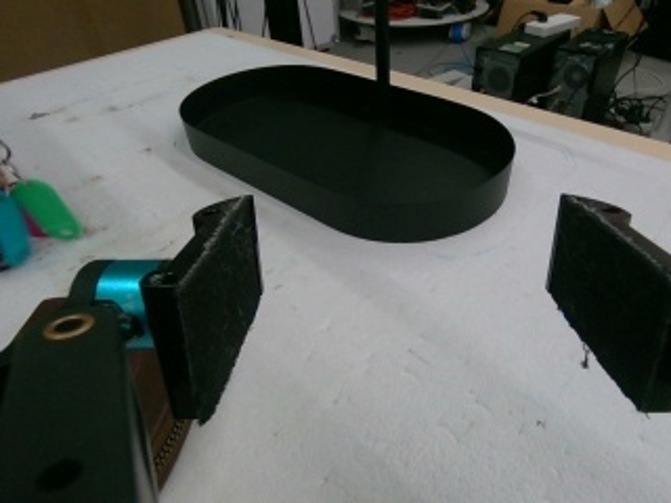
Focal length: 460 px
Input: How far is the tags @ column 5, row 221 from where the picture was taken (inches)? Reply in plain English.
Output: The tags @ column 5, row 221 is at a depth of 10.9 inches.
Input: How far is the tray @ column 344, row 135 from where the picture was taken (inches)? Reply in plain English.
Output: The tray @ column 344, row 135 is at a depth of 15.6 inches.
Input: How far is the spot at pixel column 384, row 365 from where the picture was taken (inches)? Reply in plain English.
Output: The spot at pixel column 384, row 365 is at a depth of 8.3 inches.
